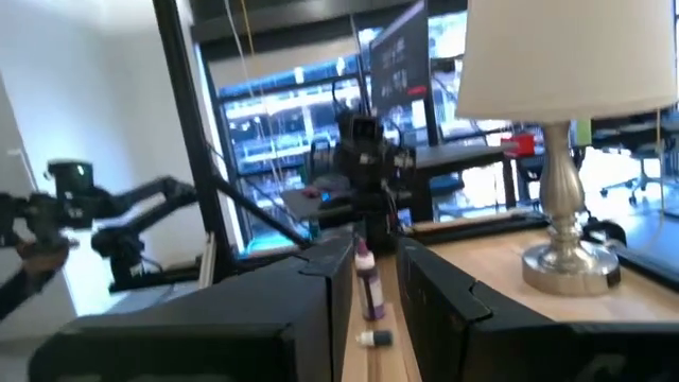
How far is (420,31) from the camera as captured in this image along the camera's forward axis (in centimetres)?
120.0

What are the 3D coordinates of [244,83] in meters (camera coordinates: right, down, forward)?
(-1.018, -1.090, 3.415)

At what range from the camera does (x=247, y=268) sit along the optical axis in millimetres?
781

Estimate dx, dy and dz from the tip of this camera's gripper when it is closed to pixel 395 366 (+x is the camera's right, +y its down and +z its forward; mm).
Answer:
(45, 181, 287)

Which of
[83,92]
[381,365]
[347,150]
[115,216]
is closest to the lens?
[381,365]

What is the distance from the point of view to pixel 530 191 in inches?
127.10

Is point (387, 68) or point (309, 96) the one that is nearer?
point (387, 68)

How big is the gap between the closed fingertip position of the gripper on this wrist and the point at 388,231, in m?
0.67

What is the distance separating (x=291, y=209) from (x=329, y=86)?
2551 mm

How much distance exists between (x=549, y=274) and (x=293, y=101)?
3.22 meters

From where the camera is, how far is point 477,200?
3448 millimetres

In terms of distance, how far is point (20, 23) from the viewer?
2.14 metres

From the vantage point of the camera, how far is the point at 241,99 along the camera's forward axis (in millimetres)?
3453

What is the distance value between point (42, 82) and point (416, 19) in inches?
95.73

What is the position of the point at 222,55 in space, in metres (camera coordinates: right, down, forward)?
(-1.223, -1.346, 3.365)

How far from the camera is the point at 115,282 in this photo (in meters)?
0.79

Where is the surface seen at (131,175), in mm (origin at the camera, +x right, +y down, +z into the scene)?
(-1777, -144, 2818)

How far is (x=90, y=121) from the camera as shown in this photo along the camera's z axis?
2.52m

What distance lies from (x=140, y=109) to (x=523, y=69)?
3.17m

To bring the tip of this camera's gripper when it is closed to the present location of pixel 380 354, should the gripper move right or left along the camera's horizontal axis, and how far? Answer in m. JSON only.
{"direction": "right", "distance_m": 0.030}

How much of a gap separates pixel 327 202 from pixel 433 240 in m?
0.39

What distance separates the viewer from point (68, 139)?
2.34m

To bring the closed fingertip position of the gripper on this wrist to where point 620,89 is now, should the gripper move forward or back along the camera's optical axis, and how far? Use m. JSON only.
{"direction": "forward", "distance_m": 0.267}

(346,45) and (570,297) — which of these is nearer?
(570,297)

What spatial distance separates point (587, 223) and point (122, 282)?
0.99 meters

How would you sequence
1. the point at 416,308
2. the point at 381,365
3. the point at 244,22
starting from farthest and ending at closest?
the point at 244,22 → the point at 381,365 → the point at 416,308

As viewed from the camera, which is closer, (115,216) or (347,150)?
(347,150)
